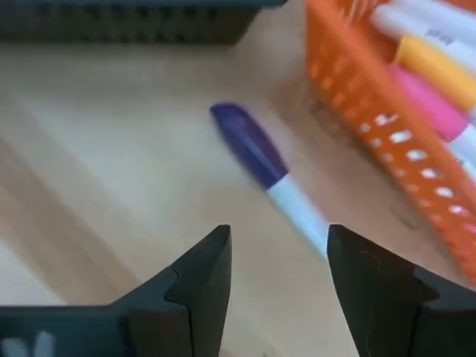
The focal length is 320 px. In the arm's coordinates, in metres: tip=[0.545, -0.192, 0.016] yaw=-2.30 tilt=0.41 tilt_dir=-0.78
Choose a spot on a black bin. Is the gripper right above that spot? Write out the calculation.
Black bin: at (116, 21)
Going straight down, the gripper lands at: (273, 228)
Offset right in the picture ≈ -0.054 m
Offset up in the picture ≈ 0.067 m
Picture right, in the arm's axes = (cos(yaw), sin(yaw)) = (cos(-2.30), sin(-2.30)) = (-0.666, -0.746)
Picture up, in the arm's axes = (-sin(yaw), cos(yaw)) = (0.746, -0.666)
Move = offset right × picture right + offset up × picture up = -0.054 × (-0.666, -0.746) + 0.067 × (0.746, -0.666) = (0.086, -0.004) m
New position = tip + move = (0.545, -0.192) + (0.086, -0.004) = (0.631, -0.196) m
Distance to move = √(0.086² + (-0.004)²) = 0.086 m
Lined up (within 0.02 m)? 0.086 ≥ 0.02, so no
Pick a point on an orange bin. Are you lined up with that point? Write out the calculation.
Orange bin: at (350, 51)
Going straight down, the gripper lands at: (273, 228)
Offset right in the picture ≈ 0.013 m
Offset up in the picture ≈ 0.048 m
Picture right, in the arm's axes = (cos(yaw), sin(yaw)) = (cos(-2.30), sin(-2.30)) = (-0.666, -0.746)
Picture up, in the arm's axes = (-sin(yaw), cos(yaw)) = (0.746, -0.666)
Move = offset right × picture right + offset up × picture up = 0.013 × (-0.666, -0.746) + 0.048 × (0.746, -0.666) = (0.027, -0.042) m
New position = tip + move = (0.545, -0.192) + (0.027, -0.042) = (0.572, -0.234) m
Distance to move = √(0.027² + (-0.042)²) = 0.050 m
Lined up (within 0.02 m)? 0.050 ≥ 0.02, so no
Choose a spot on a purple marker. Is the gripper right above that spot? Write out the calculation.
Purple marker: at (246, 139)
Going straight down, the gripper lands at: (273, 228)
Offset right in the picture ≈ -0.012 m
Offset up in the picture ≈ 0.034 m
Picture right, in the arm's axes = (cos(yaw), sin(yaw)) = (cos(-2.30), sin(-2.30)) = (-0.666, -0.746)
Picture up, in the arm's axes = (-sin(yaw), cos(yaw)) = (0.746, -0.666)
Move = offset right × picture right + offset up × picture up = -0.012 × (-0.666, -0.746) + 0.034 × (0.746, -0.666) = (0.033, -0.014) m
New position = tip + move = (0.545, -0.192) + (0.033, -0.014) = (0.578, -0.206) m
Distance to move = √(0.033² + (-0.014)²) = 0.036 m
Lined up (within 0.02 m)? 0.036 ≥ 0.02, so no
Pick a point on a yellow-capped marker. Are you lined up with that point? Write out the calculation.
Yellow-capped marker: at (420, 58)
Going straight down, the gripper lands at: (273, 228)
Offset right in the picture ≈ 0.055 m
Offset up in the picture ≈ 0.066 m
Picture right, in the arm's axes = (cos(yaw), sin(yaw)) = (cos(-2.30), sin(-2.30)) = (-0.666, -0.746)
Picture up, in the arm's axes = (-sin(yaw), cos(yaw)) = (0.746, -0.666)
Move = offset right × picture right + offset up × picture up = 0.055 × (-0.666, -0.746) + 0.066 × (0.746, -0.666) = (0.013, -0.085) m
New position = tip + move = (0.545, -0.192) + (0.013, -0.085) = (0.558, -0.277) m
Distance to move = √(0.013² + (-0.085)²) = 0.086 m
Lined up (within 0.02 m)? 0.086 ≥ 0.02, so no
